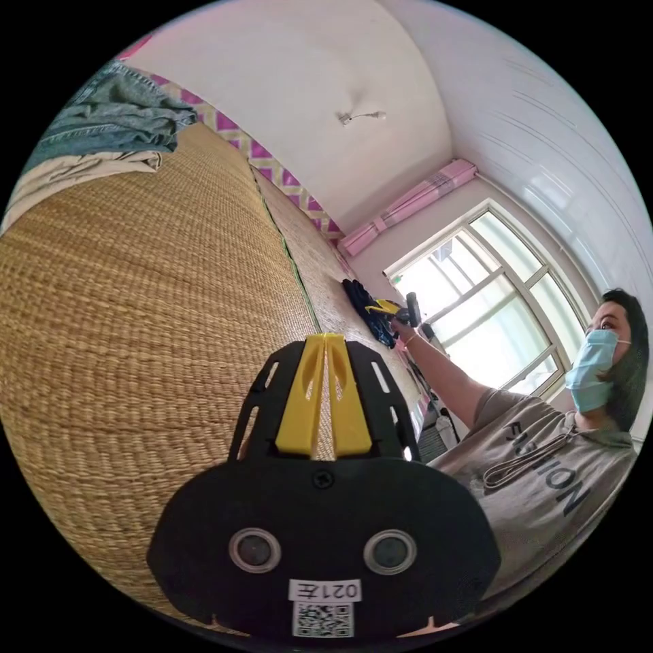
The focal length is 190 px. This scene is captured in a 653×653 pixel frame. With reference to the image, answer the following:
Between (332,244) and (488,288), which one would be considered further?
(332,244)

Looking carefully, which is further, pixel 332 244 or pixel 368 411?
pixel 332 244

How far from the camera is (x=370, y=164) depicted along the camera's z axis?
209.2 centimetres

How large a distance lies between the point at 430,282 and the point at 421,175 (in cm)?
190.8

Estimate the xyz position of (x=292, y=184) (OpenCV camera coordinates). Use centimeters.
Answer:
(-49.0, -190.0, 203.8)

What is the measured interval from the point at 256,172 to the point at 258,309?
204.0cm

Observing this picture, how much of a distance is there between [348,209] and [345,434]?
3326mm

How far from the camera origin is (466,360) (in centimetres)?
218.6

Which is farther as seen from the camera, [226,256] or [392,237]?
[392,237]

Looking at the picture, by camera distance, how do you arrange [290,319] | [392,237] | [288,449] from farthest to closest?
[392,237] > [290,319] > [288,449]

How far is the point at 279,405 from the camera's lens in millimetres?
75

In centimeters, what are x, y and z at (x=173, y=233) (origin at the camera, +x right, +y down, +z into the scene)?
(-25.2, -15.7, 22.3)

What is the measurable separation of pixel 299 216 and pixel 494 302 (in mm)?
2770

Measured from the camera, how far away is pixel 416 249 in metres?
2.597

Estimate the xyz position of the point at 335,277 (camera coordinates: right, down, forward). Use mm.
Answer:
(39, -360, 1272)

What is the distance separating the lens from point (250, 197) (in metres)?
0.701

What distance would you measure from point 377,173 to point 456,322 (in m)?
2.487

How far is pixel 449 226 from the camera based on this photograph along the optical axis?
235.8 cm

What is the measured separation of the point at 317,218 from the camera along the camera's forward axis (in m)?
2.660

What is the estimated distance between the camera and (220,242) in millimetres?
326

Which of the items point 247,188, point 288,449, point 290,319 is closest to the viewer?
point 288,449

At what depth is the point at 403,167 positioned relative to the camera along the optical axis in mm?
2212

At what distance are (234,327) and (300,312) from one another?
0.221m
